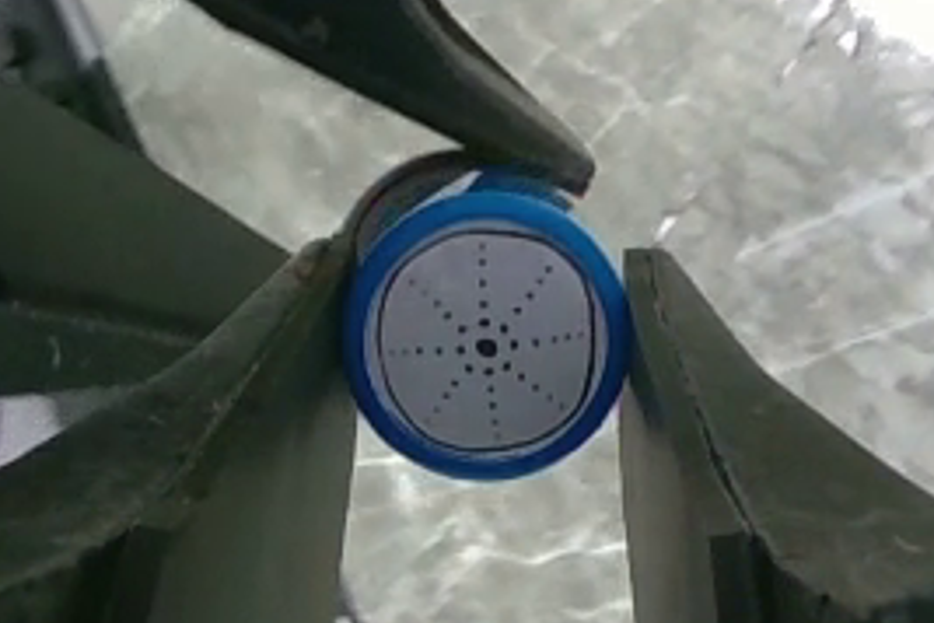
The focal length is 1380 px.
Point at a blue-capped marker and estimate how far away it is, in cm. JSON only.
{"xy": [484, 299], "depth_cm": 12.5}
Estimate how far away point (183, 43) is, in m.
0.55
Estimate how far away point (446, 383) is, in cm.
10.5
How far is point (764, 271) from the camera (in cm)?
33.0
